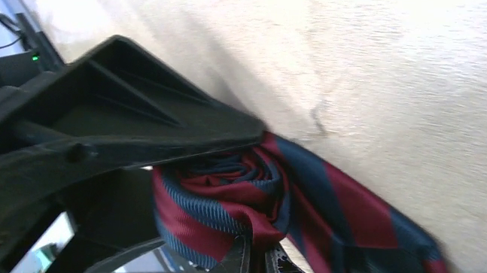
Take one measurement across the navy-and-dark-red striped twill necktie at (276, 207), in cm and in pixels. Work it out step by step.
Actual size ≈ 10.0 cm
Opposite edges: (155, 212), (389, 204)
Size in the image = √((389 - 155)² + (212 - 204)²) = 234 px
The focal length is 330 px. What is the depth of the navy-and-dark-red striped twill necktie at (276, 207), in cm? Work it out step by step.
Depth = focal length · actual size / size in the image = 330 · 10.0 / 234 = 14.1 cm
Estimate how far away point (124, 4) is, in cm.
22.7
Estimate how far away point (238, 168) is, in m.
0.151
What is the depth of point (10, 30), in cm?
50.4
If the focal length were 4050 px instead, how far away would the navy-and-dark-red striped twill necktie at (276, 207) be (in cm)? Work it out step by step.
Depth = focal length · actual size / size in the image = 4050 · 10.0 / 234 = 173.1 cm
